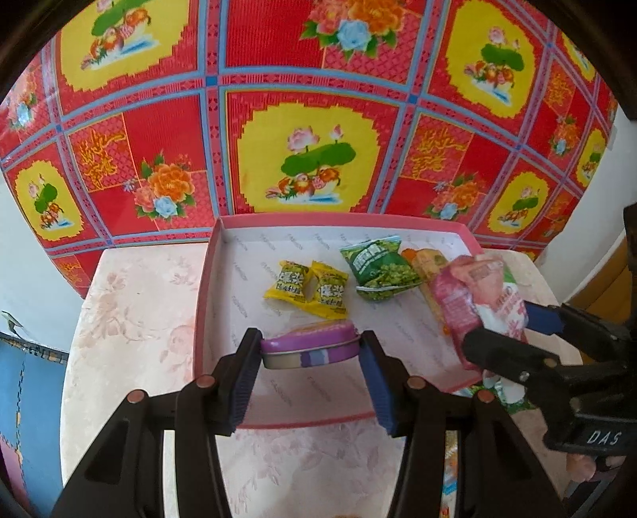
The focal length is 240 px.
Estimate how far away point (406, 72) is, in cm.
12.2
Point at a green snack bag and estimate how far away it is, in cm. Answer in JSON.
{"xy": [378, 269], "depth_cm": 19.5}
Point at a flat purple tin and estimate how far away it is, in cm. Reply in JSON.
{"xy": [308, 351], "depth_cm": 10.0}
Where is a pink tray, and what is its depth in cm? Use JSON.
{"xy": [200, 314], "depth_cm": 15.2}
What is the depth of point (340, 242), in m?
0.245
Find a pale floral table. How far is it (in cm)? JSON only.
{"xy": [131, 318], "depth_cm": 16.7}
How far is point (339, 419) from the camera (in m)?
0.119
